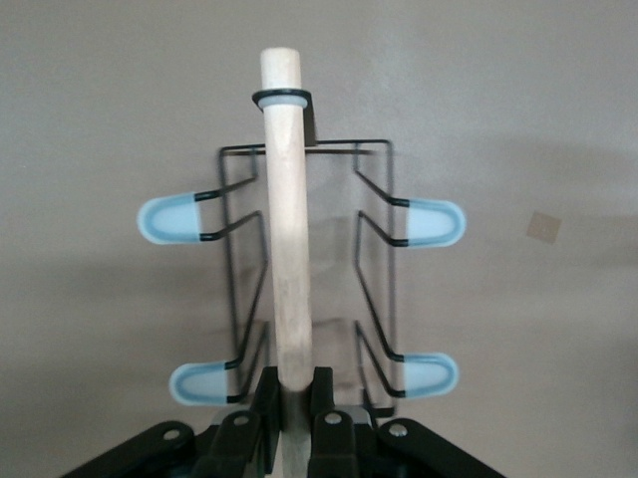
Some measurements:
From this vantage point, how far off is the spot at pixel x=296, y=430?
It's 142mm away.
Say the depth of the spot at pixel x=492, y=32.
323mm, roughly.
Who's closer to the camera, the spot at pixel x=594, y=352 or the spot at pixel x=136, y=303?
Should be the spot at pixel x=136, y=303.
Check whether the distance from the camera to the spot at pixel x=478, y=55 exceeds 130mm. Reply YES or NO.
YES
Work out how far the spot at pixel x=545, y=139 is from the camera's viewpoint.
Its depth is about 339mm.
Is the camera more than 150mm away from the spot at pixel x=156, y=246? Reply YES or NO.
YES
